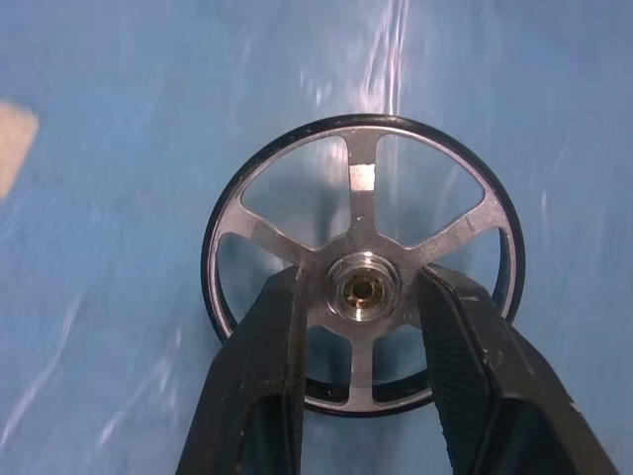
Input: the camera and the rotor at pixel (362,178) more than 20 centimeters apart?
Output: No.
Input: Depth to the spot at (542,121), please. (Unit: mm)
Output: From the lens, the spot at (542,121) is about 156 millimeters away.
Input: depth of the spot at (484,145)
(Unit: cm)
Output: The camera is separated from the spot at (484,145) by 15 centimeters.
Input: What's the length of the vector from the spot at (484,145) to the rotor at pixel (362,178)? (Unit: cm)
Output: A string stretched from the spot at (484,145) to the rotor at pixel (362,178) would measure 9 centimeters.
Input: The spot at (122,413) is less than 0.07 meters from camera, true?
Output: No.
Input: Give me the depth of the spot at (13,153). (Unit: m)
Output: The range from the camera to the spot at (13,153) is 0.14 meters.
